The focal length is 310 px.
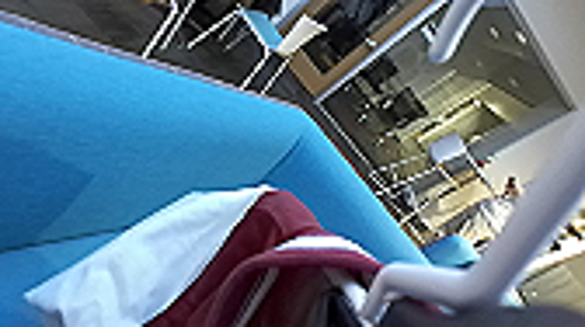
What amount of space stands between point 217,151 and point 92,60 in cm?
26.4

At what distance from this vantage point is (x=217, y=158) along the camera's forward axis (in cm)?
61.1

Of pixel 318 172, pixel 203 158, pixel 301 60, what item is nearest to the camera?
pixel 203 158

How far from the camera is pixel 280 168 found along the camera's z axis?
81.5 centimetres

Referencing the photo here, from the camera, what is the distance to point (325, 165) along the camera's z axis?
80.1cm

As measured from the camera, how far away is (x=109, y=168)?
0.455m

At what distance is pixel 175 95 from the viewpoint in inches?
18.29

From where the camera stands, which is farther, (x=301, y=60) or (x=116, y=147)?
(x=301, y=60)

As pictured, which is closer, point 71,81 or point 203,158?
point 71,81

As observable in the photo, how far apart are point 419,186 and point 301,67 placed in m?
1.949

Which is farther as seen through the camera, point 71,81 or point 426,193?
point 426,193

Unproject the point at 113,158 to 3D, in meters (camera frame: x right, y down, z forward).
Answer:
(-0.250, -0.020, 0.444)

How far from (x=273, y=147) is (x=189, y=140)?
24.6 centimetres

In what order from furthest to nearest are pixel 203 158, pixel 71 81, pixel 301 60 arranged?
pixel 301 60 > pixel 203 158 > pixel 71 81

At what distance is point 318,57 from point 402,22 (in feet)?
3.126

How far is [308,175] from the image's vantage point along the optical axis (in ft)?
2.643

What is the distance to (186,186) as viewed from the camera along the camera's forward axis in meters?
0.620

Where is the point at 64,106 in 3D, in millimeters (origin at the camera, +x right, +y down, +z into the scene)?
(-253, -75, 351)

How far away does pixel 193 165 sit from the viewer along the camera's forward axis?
0.579 m

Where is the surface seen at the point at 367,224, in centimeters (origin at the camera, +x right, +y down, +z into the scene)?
(20.6, 13.6, 81.4)

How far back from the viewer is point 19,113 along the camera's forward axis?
32.3 cm

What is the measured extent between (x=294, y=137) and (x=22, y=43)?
0.541 metres

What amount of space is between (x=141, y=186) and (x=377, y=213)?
58.3 cm
